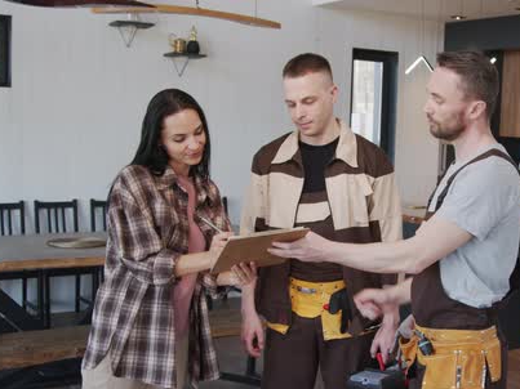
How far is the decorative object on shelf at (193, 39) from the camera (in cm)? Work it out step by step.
Edges: (193, 26), (193, 55)
Actual size ≈ 22.8 cm
Size in the image = 55 − 26 = 29 px
Focal length ≈ 800 px
Depth = focal length × actual size ÷ size in the image = 800 × 22.8 ÷ 29 = 629.0 cm
